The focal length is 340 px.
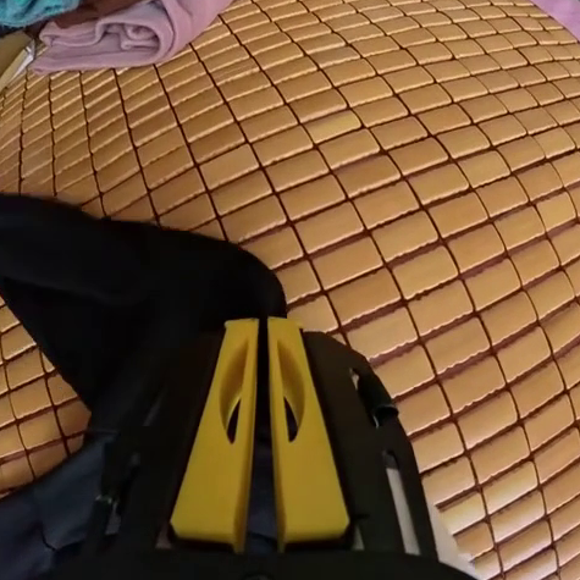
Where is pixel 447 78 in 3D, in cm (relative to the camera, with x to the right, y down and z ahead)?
(15.1, -19.8, 27.6)

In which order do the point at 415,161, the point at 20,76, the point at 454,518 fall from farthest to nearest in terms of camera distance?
the point at 20,76
the point at 415,161
the point at 454,518

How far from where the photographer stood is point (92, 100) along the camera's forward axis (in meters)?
0.321

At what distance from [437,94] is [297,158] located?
0.478ft

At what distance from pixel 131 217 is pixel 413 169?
231mm

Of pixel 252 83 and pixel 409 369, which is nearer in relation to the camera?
pixel 409 369

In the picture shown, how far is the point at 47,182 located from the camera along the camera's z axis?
0.295 meters

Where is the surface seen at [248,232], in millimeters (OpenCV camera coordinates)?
(-30, -42, 252)

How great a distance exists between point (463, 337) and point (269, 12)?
0.387 m

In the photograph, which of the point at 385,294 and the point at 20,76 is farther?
the point at 20,76

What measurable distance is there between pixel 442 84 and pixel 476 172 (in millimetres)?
98

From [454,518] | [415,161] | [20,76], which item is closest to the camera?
[454,518]

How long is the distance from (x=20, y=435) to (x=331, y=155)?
0.353 meters

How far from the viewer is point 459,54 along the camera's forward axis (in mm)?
284

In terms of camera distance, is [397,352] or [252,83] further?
[252,83]

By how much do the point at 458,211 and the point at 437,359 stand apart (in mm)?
110

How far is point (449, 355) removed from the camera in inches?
8.51

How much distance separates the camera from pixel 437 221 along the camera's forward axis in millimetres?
241

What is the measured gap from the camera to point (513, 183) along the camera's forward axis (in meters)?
0.244

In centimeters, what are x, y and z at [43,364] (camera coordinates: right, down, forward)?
(-20.5, 5.9, 23.6)

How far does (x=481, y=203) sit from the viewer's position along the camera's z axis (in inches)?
9.55

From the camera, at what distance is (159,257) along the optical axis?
239mm

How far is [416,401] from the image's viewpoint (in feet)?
0.692
